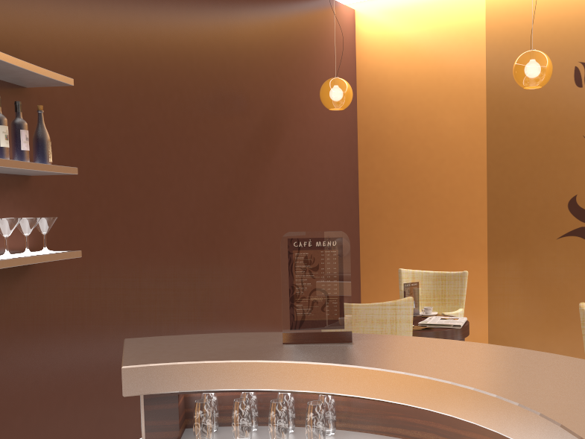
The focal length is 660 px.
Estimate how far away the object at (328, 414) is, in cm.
226.1
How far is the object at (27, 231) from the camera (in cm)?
315.5
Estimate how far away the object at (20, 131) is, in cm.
310.2
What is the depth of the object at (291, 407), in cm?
229.4
